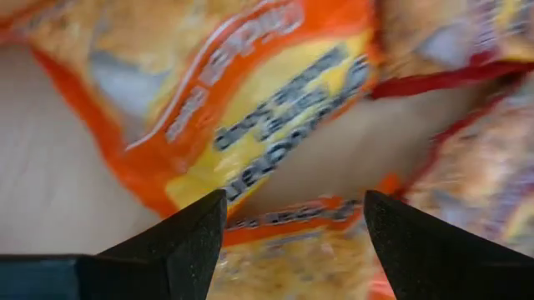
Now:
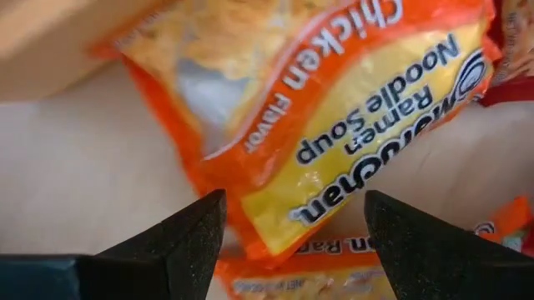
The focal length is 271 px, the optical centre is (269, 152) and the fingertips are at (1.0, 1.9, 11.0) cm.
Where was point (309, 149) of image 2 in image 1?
[226, 137]
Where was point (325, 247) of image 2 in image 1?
[246, 223]
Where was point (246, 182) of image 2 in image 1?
[169, 168]
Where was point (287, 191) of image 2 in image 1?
[208, 174]
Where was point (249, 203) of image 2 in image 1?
[172, 187]
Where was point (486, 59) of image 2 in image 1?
[371, 63]
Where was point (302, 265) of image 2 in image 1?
[224, 239]
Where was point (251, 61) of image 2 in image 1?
[167, 56]
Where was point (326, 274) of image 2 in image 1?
[246, 246]
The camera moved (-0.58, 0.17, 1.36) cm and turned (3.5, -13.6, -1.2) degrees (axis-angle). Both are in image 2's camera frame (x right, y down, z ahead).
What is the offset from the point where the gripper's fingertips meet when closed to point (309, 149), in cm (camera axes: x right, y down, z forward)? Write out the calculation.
Same point in image 1: (226, 137)
Lens distortion: small
Corrected for the turn = (226, 137) rotated by (-3.5, 13.6, 1.2) degrees = (291, 153)
Parallax in x = 291 - 309 = -18 px
Pixels from centre = 291 - 269 = 22 px
Depth = (focal length × move right - pixels from centre × move ahead) / parallax = (271 × (-0.58) - 22 × 1.36) / (-18) = (-157.18 - 29.92) / (-18) = -187.1 / (-18) = 10.4 cm
Right of the camera = (x - centre x) × depth / focal length = (309 - 269) × 10.4 / 271 = 1.5 cm
Down from the camera = (y - centre y) × depth / focal length = (149 - 152) × 10.4 / 271 = -0.1 cm
Offset = (right, down, depth) - fingertips = (1.5, -0.1, 10.4) - (1.0, 1.9, 11.0) = (0.5, -2.0, -0.6) cm
Would closing now pinch that exact spot? no
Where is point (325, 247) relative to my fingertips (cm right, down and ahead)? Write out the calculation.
Same point in image 1: (246, 223)
Lens distortion: small
Corrected for the turn = (246, 223) rotated by (-3.5, 13.6, 1.2) degrees = (309, 242)
Parallax in x = 309 - 325 = -16 px
Pixels from centre = 309 - 269 = 40 px
Depth = (focal length × move right - pixels from centre × move ahead) / parallax = (271 × (-0.58) - 40 × 1.36) / (-16) = (-157.18 - 54.4) / (-16) = -211.58 / (-16) = 13.2 cm
Right of the camera = (x - centre x) × depth / focal length = (325 - 269) × 13.2 / 271 = 2.7 cm
Down from the camera = (y - centre y) × depth / focal length = (247 - 152) × 13.2 / 271 = 4.6 cm
Offset = (right, down, depth) - fingertips = (2.7, 4.6, 13.2) - (1.0, 1.9, 11.0) = (1.7, 2.7, 2.2) cm
Would closing now pinch that exact spot? no
